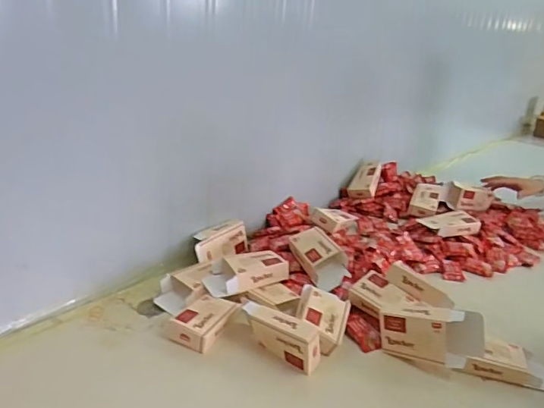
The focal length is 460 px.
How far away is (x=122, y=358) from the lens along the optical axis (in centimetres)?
68.3

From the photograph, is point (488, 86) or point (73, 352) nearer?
point (73, 352)

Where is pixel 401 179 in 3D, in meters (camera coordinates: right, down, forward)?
(0.396, -0.075, 1.404)

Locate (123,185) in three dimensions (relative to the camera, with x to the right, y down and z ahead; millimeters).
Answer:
(-274, -34, 848)

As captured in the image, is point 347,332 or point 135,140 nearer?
point 347,332

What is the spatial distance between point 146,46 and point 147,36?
0.018 meters

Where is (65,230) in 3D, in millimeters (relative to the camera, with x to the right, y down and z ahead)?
(-354, 46, 788)

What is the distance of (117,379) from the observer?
64.5cm

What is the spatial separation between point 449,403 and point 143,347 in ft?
1.491

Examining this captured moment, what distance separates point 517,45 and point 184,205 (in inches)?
74.37

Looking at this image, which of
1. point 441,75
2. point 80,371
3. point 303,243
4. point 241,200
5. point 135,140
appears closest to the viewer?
point 80,371

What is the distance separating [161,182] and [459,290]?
2.115 feet

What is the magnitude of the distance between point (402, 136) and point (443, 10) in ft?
1.605

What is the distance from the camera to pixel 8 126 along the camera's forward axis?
69.7 centimetres

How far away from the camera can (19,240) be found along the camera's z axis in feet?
2.404

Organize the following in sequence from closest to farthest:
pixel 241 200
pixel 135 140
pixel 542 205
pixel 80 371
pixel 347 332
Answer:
pixel 80 371
pixel 347 332
pixel 135 140
pixel 241 200
pixel 542 205

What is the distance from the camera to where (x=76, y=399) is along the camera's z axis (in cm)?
60.4

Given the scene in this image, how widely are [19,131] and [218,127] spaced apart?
0.372 meters

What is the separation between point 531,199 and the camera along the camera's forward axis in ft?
4.440

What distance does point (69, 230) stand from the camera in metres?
0.794

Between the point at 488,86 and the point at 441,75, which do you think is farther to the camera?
the point at 488,86

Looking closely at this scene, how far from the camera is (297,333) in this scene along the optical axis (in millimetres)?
657

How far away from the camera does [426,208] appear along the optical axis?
1222 mm
